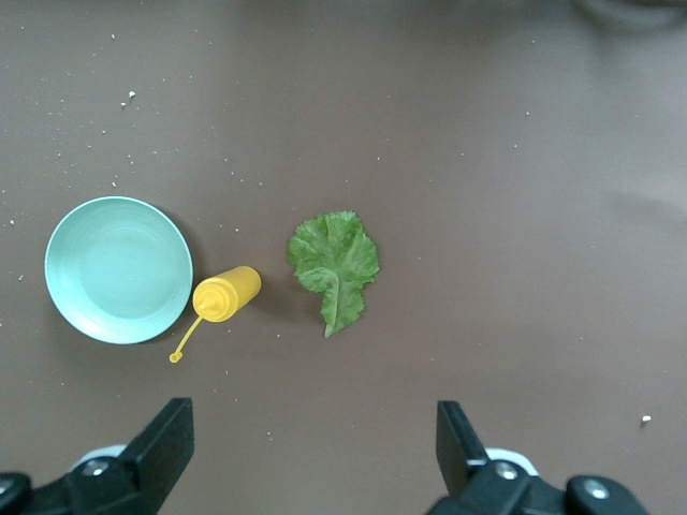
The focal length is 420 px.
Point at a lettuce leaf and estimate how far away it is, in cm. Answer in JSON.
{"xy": [333, 254], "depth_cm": 56.5}
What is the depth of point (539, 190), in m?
0.57
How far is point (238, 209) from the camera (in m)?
0.57
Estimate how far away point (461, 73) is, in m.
0.55
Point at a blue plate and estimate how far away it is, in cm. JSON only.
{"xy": [118, 256], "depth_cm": 56.9}
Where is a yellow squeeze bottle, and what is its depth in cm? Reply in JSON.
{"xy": [222, 294], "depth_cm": 42.7}
